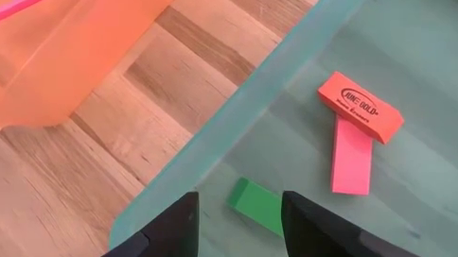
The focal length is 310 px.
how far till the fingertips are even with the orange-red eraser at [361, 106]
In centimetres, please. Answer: approximately 8.3 cm
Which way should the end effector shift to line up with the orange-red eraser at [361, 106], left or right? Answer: right
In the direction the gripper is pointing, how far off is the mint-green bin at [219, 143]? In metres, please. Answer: approximately 0.093 m
